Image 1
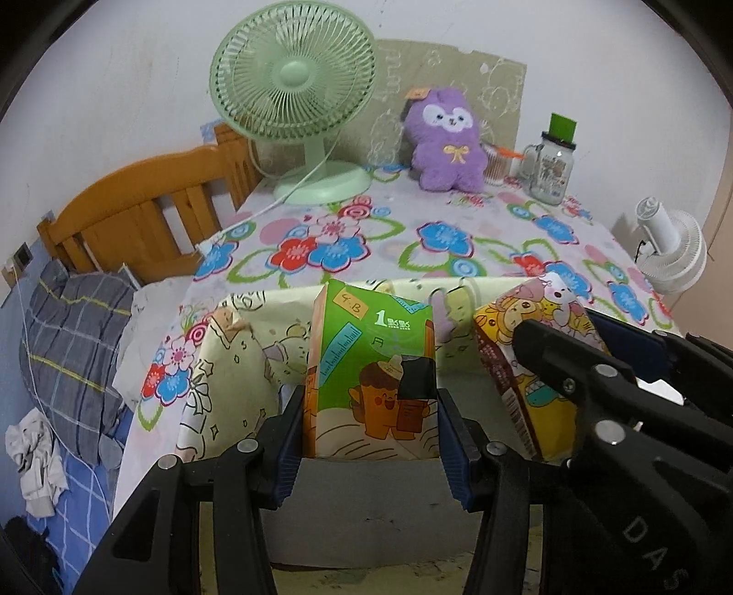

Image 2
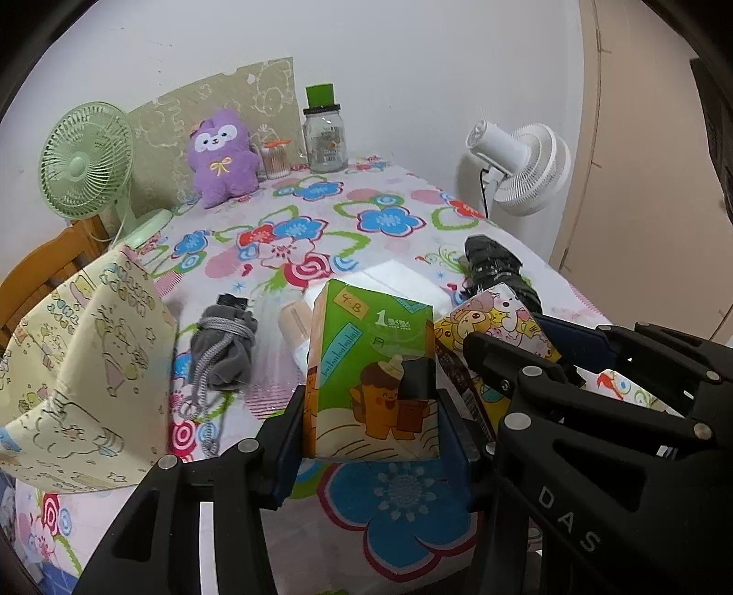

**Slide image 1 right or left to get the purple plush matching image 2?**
left

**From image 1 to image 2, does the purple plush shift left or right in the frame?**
left

